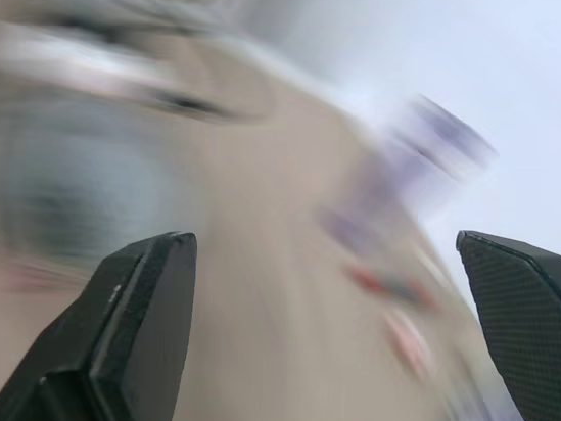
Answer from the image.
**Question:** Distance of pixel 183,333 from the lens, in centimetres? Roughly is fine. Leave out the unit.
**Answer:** 9

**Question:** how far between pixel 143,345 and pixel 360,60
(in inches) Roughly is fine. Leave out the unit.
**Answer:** 36

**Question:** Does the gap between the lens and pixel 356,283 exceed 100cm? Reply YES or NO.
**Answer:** NO.

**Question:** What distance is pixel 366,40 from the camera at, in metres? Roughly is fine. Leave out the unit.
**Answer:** 0.87

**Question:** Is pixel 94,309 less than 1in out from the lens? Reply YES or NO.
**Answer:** NO.

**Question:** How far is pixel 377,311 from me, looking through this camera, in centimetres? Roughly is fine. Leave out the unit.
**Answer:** 44

